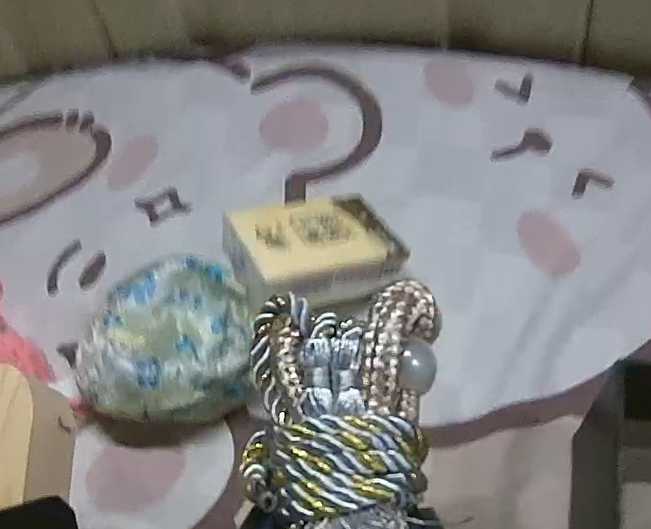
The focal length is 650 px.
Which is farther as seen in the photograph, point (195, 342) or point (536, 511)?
point (195, 342)

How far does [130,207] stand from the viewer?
1.242 ft

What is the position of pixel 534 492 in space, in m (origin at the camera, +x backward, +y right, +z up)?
(-0.244, 0.086, -0.092)

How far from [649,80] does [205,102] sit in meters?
0.294

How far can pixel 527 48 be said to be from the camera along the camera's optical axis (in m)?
0.404

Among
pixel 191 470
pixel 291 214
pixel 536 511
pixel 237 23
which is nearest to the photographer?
pixel 536 511

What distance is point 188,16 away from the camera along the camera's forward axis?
439mm

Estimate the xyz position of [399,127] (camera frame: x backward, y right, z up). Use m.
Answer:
(-0.382, 0.043, 0.083)

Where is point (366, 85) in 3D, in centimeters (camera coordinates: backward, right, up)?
(-40.5, 2.5, 11.5)

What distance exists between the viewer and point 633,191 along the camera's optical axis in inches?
13.16

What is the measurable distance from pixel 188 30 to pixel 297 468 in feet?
1.317

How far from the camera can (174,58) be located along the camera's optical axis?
17.97 inches

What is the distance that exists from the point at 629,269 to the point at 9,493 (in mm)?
291

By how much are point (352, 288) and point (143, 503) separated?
0.445 feet

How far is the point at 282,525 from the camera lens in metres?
0.119

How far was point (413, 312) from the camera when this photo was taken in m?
0.146

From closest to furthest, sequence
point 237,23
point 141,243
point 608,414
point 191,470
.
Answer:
point 608,414 → point 191,470 → point 141,243 → point 237,23

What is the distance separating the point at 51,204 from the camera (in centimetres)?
39.7

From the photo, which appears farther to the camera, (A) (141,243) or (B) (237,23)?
(B) (237,23)

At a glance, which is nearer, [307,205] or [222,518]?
[222,518]

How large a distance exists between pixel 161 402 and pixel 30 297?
142mm

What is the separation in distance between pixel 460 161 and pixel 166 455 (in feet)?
0.735

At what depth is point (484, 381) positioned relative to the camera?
279mm
